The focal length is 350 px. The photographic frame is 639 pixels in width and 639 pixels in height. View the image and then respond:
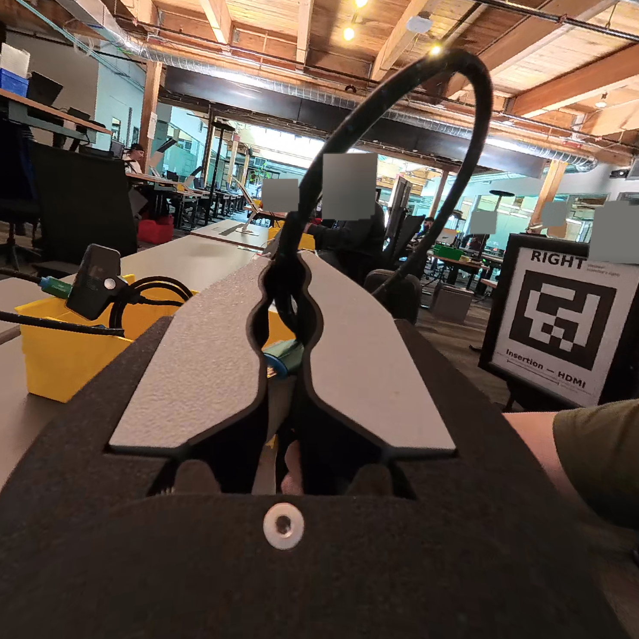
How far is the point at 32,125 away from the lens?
5.963ft

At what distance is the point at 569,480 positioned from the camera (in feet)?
1.162

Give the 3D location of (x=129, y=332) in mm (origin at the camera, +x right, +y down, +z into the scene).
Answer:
(-303, 17, 525)

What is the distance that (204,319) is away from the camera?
9.2 cm

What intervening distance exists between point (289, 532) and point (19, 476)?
0.151 feet

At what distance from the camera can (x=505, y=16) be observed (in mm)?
3712

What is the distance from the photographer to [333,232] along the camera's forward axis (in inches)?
84.12

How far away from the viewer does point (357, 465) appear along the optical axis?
72 mm

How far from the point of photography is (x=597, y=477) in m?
0.339

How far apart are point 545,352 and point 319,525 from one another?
81.4cm

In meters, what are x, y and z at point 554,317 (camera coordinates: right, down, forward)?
(0.443, -0.011, 0.716)

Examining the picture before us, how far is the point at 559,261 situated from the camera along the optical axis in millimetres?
695

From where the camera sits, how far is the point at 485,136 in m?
0.138

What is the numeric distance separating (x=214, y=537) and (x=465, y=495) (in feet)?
0.133

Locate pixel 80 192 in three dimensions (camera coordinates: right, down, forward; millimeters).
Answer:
(-932, -495, 1213)
